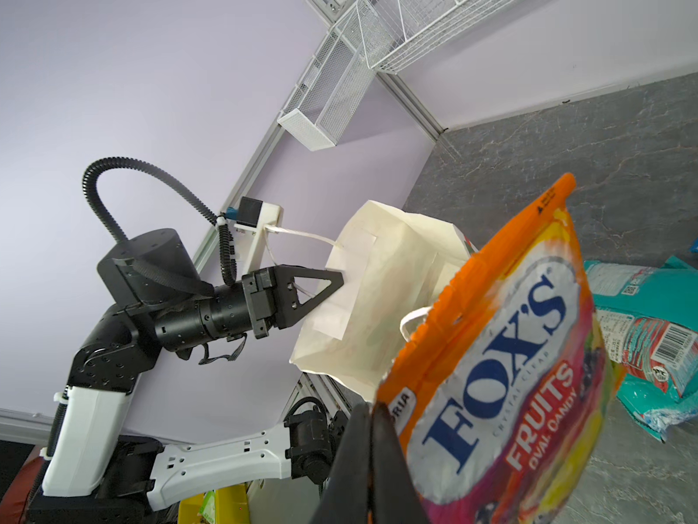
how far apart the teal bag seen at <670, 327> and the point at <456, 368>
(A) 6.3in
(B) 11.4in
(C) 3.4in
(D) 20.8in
(B)
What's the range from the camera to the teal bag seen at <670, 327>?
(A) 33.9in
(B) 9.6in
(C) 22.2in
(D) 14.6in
(B)
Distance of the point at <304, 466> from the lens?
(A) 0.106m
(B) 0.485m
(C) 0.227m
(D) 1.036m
(B)
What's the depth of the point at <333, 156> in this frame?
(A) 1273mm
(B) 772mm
(B)
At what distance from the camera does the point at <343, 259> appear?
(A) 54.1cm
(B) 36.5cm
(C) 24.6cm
(B)
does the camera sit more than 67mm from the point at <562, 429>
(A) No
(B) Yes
(B)
